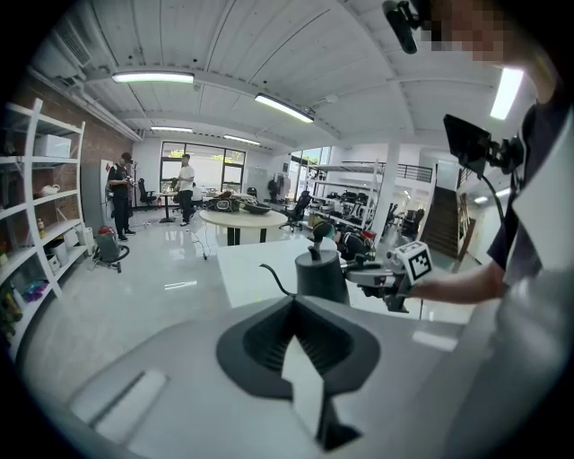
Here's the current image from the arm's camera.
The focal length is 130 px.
1. Say whether pixel [200, 281] is located less than 60 centimetres from the camera that shot this.
no
2. what is distance of pixel [356, 118] to the camera
The camera is 226 centimetres from pixel [356, 118].
3. How much distance separates the camera from pixel [357, 205]?
261 centimetres, roughly.
4. how much farther is pixel [191, 151] compared to pixel [397, 285]
Depth difference is 355 centimetres.
